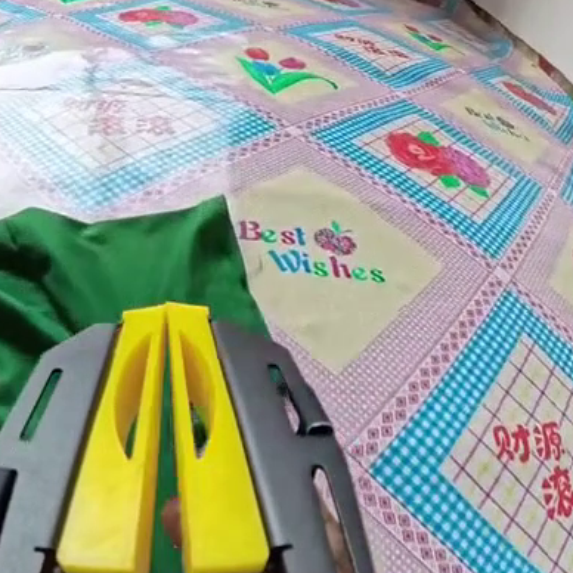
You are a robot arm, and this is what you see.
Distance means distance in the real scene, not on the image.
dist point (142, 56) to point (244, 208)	35.6 centimeters
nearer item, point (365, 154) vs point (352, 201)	Point (352, 201)
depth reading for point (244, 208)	38.3 centimeters
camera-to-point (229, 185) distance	39.9 centimeters
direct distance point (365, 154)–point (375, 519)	39.3 centimeters
